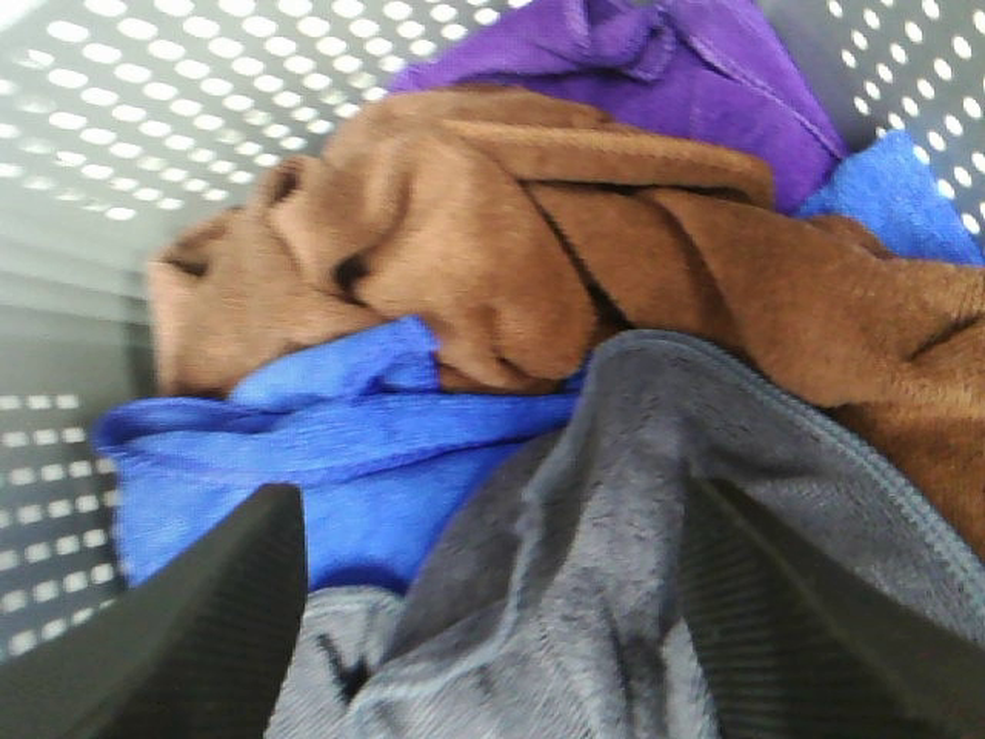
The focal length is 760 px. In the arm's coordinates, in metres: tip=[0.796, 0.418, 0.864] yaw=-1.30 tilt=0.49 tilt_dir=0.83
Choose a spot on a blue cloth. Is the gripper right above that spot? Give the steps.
Blue cloth: pixel (310, 447)
Spot straight below the gripper: (517, 512)
Error right in the image ~ -0.061 m
Error up in the image ~ 0.007 m
Image right, in the arm's axes = (cos(yaw), sin(yaw)) = (cos(-1.30), sin(-1.30)) = (0.267, -0.964)
Image up, in the arm's axes = (-sin(yaw), cos(yaw)) = (0.964, 0.267)
Move = error right * image right + error up * image up = -0.061 * (0.267, -0.964) + 0.007 * (0.964, 0.267) = (-0.010, 0.061) m
Target = tip + move = (0.796, 0.418) + (-0.010, 0.061) = (0.786, 0.479) m
Distance to move = sqrt((-0.010)**2 + 0.061**2) = 0.062 m
Lined up (within 0.02 m)? 0.062 >= 0.02, so no
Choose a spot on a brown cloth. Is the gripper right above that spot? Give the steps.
Brown cloth: pixel (508, 248)
Spot straight below the gripper: (517, 512)
Error right in the image ~ -0.011 m
Error up in the image ~ 0.056 m
Image right, in the arm's axes = (cos(yaw), sin(yaw)) = (cos(-1.30), sin(-1.30)) = (0.267, -0.964)
Image up, in the arm's axes = (-sin(yaw), cos(yaw)) = (0.964, 0.267)
Move = error right * image right + error up * image up = -0.011 * (0.267, -0.964) + 0.056 * (0.964, 0.267) = (0.051, 0.026) m
Target = tip + move = (0.796, 0.418) + (0.051, 0.026) = (0.847, 0.444) m
Distance to move = sqrt(0.051**2 + 0.026**2) = 0.057 m
Lined up (within 0.02 m)? 0.057 >= 0.02, so no
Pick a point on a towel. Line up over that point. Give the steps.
Towel: pixel (662, 447)
Spot straight below the gripper: (517, 512)
Error right in the image ~ 0.024 m
Error up in the image ~ 0.007 m
Image right, in the arm's axes = (cos(yaw), sin(yaw)) = (cos(-1.30), sin(-1.30)) = (0.267, -0.964)
Image up, in the arm's axes = (-sin(yaw), cos(yaw)) = (0.964, 0.267)
Move = error right * image right + error up * image up = 0.024 * (0.267, -0.964) + 0.007 * (0.964, 0.267) = (0.013, -0.021) m
Target = tip + move = (0.796, 0.418) + (0.013, -0.021) = (0.809, 0.397) m
Distance to move = sqrt(0.013**2 + (-0.021)**2) = 0.025 m
Lined up already (within 0.02 m)? 0.025 >= 0.02, so no
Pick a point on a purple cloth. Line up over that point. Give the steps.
Purple cloth: pixel (693, 79)
Spot straight below the gripper: (517, 512)
Error right in the image ~ 0.032 m
Error up in the image ~ 0.114 m
Image right, in the arm's axes = (cos(yaw), sin(yaw)) = (cos(-1.30), sin(-1.30)) = (0.267, -0.964)
Image up, in the arm's axes = (-sin(yaw), cos(yaw)) = (0.964, 0.267)
Move = error right * image right + error up * image up = 0.032 * (0.267, -0.964) + 0.114 * (0.964, 0.267) = (0.118, 0.000) m
Target = tip + move = (0.796, 0.418) + (0.118, 0.000) = (0.914, 0.418) m
Distance to move = sqrt(0.118**2 + 0.000**2) = 0.118 m
Lined up already (within 0.02 m)? 0.118 >= 0.02, so no
